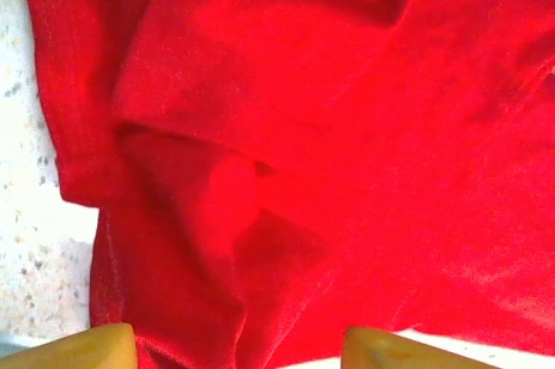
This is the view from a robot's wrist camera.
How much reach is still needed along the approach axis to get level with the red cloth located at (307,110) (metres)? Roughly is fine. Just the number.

0.11

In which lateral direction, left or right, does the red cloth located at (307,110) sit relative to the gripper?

right

